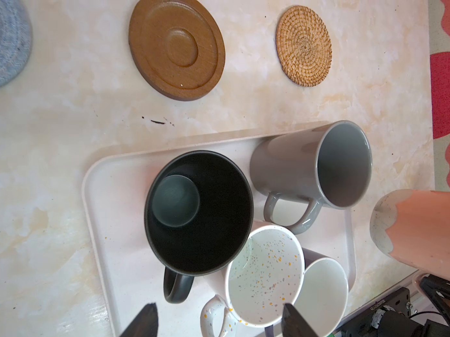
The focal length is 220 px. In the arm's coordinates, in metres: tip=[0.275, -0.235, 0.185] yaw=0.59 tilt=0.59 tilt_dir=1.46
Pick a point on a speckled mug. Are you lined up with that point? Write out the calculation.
Speckled mug: at (259, 281)
Spot straight below the gripper: (176, 260)
Error right in the image ≈ 0.113 m
Error up in the image ≈ -0.056 m
Image right, in the arm's axes = (cos(yaw), sin(yaw)) = (cos(0.59), sin(0.59)) = (0.831, 0.556)
Image up, in the arm's axes = (-sin(yaw), cos(yaw)) = (-0.556, 0.831)
Move = error right × image right + error up × image up = 0.113 × (0.831, 0.556) + (-0.056) × (-0.556, 0.831) = (0.125, 0.016) m
Target = tip + move = (0.275, -0.235) + (0.125, 0.016) = (0.400, -0.219) m
Length of the move = √(0.125² + 0.016²) = 0.126 m
Lined up (within 0.02 m)? 0.126 ≥ 0.02, so no
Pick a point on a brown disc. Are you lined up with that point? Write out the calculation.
Brown disc: at (175, 35)
Spot straight below the gripper: (176, 260)
Error right in the image ≈ 0.021 m
Error up in the image ≈ 0.213 m
Image right, in the arm's axes = (cos(yaw), sin(yaw)) = (cos(0.59), sin(0.59)) = (0.831, 0.556)
Image up, in the arm's axes = (-sin(yaw), cos(yaw)) = (-0.556, 0.831)
Move = error right × image right + error up × image up = 0.021 × (0.831, 0.556) + 0.213 × (-0.556, 0.831) = (-0.101, 0.189) m
Target = tip + move = (0.275, -0.235) + (-0.101, 0.189) = (0.174, -0.046) m
Length of the move = √((-0.101)² + 0.189²) = 0.214 m
Lined up (within 0.02 m)? 0.214 ≥ 0.02, so no
